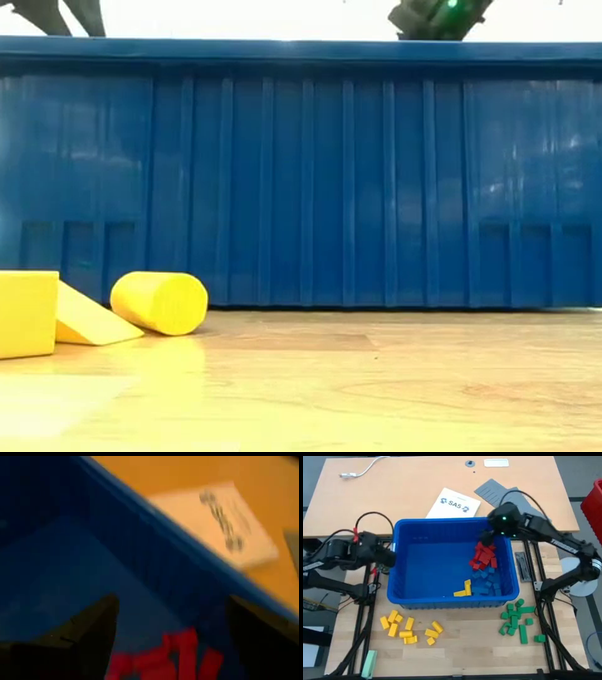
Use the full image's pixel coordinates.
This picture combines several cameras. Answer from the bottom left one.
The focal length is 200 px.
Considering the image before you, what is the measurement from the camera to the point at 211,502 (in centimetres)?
57.9

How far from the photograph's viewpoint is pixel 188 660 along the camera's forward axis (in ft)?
1.147

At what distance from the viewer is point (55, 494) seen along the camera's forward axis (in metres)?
0.444

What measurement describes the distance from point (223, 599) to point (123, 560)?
0.248 metres

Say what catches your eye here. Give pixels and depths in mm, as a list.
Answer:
- red blocks [161, 655]: 350 mm

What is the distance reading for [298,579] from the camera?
0.499 metres

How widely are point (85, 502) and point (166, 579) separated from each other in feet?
0.801

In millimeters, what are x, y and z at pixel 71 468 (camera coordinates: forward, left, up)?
(388, 150, 190)

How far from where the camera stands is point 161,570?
1.152 ft

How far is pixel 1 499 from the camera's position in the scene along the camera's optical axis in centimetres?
37.6

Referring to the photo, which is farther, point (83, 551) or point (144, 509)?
point (83, 551)

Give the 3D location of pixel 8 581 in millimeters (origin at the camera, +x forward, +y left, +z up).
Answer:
(426, 297, -30)

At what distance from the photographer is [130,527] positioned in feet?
1.143

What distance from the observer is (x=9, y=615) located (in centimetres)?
39.2

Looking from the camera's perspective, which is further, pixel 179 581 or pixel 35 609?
pixel 35 609

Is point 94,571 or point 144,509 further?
point 94,571

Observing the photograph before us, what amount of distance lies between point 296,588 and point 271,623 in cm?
52.2

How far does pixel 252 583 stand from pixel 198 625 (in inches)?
6.37
